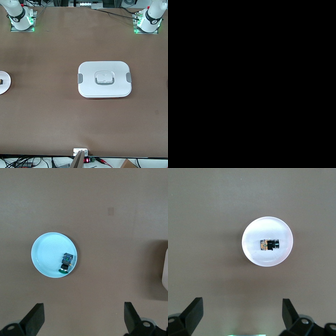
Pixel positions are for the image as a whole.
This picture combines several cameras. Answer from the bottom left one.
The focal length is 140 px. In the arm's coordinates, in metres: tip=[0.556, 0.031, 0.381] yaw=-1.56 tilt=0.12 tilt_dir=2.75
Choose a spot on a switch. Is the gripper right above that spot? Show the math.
Switch: at (66, 261)
Where the gripper would land: (95, 250)
Offset right in the picture ≈ -0.111 m
Offset up in the picture ≈ -0.038 m
Picture right, in the arm's axes = (cos(yaw), sin(yaw)) = (cos(-1.56), sin(-1.56)) = (0.011, -1.000)
Picture up, in the arm's axes = (-sin(yaw), cos(yaw)) = (1.000, 0.011)
Move = offset right * picture right + offset up * picture up = -0.111 * (0.011, -1.000) + (-0.038) * (1.000, 0.011) = (-0.039, 0.111) m
Target = tip + move = (0.556, 0.031) + (-0.039, 0.111) = (0.517, 0.142) m
Length of the move = sqrt((-0.039)^2 + 0.111^2) = 0.118 m
Lined up (within 0.02 m)? 0.118 >= 0.02, so no
